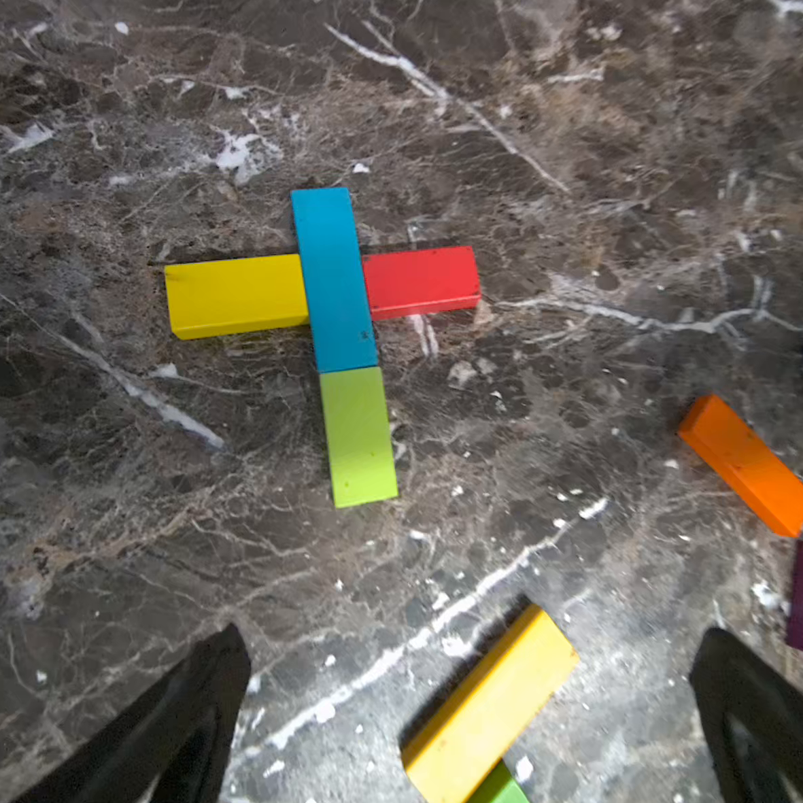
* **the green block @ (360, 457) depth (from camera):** 21.8 cm
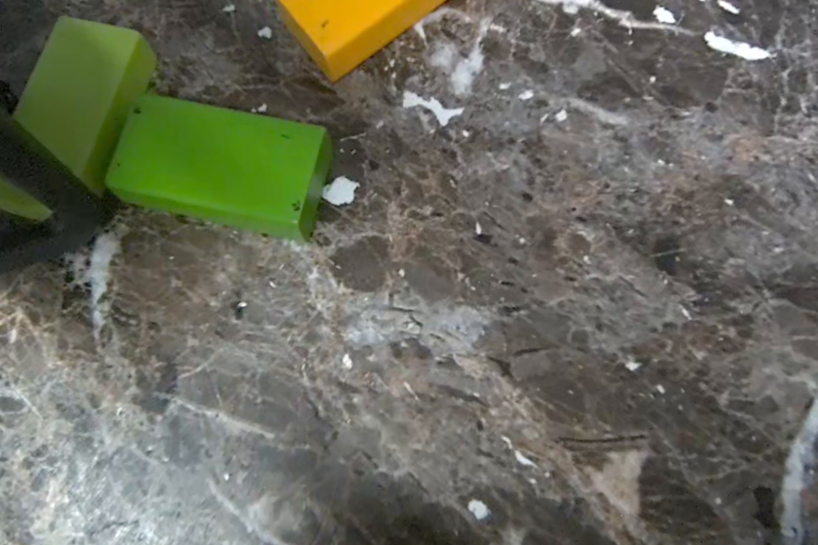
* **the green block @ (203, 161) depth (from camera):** 17.7 cm
